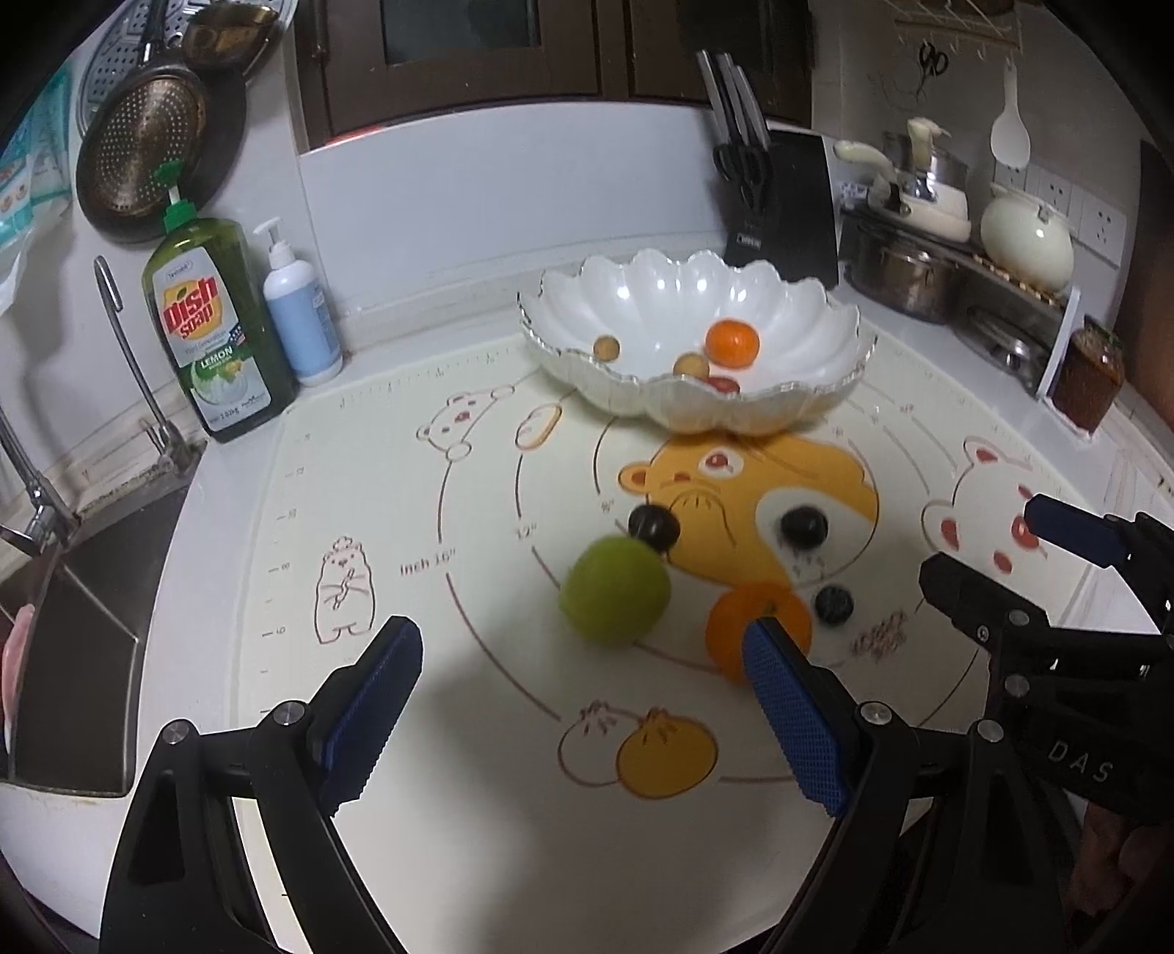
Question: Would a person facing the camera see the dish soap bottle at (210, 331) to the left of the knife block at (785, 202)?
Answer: no

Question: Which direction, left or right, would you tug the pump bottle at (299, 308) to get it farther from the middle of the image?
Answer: left

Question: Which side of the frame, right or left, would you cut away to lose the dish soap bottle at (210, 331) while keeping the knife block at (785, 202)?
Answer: left

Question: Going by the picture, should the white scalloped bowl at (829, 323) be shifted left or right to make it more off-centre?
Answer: right

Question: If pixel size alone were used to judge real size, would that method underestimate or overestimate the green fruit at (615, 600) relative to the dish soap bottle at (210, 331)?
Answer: overestimate

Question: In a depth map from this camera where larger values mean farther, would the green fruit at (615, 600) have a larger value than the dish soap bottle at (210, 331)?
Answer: no

